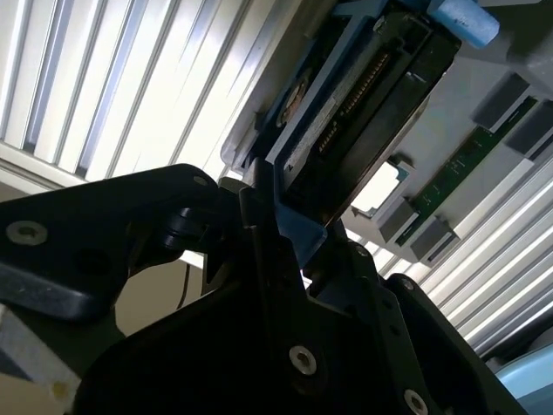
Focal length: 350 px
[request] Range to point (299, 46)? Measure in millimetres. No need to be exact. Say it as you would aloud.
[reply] Two hundred twenty-six millimetres.
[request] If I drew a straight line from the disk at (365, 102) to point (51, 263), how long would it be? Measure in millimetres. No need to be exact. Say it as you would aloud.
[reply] One hundred millimetres.
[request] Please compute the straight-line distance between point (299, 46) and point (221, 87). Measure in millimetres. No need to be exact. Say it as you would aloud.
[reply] Sixty millimetres.
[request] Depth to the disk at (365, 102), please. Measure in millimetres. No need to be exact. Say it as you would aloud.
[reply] One hundred sixteen millimetres.
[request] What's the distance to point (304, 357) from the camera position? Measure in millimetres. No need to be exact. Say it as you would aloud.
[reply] Sixty-four millimetres.
